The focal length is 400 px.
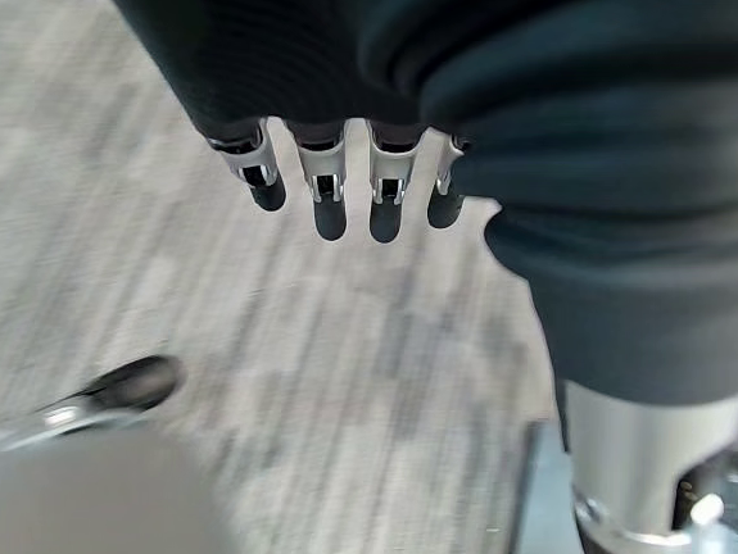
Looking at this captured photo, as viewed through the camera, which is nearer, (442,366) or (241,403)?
(241,403)

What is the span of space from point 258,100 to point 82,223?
0.595 meters

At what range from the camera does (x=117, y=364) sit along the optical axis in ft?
1.778

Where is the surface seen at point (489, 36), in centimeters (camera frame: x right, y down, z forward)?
(1.5, -2.9, 4.9)

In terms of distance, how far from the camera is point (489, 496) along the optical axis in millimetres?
784

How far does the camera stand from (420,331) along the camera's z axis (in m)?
0.791

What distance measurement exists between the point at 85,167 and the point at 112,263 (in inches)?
5.39

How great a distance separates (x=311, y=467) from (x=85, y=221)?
0.492 metres

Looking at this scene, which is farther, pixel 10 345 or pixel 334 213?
pixel 10 345

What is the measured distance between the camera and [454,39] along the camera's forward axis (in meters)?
0.051

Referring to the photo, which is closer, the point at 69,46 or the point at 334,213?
the point at 334,213

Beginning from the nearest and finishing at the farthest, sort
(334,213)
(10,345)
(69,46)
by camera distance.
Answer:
(334,213) < (10,345) < (69,46)

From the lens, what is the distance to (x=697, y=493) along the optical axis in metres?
0.068

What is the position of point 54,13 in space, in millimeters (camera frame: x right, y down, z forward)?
(-440, -369, 570)

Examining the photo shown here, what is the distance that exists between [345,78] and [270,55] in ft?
0.041

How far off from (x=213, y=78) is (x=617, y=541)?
11.9 cm

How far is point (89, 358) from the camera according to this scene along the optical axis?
0.528 m

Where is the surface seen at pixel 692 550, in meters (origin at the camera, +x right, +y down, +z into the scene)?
(0.061, 0.052, 0.073)

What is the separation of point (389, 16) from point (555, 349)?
0.200ft

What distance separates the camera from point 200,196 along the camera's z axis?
62.9 cm

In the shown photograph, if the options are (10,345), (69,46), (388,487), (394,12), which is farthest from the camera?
(388,487)

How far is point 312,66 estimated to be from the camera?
0.221ft

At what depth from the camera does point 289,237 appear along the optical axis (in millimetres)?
689
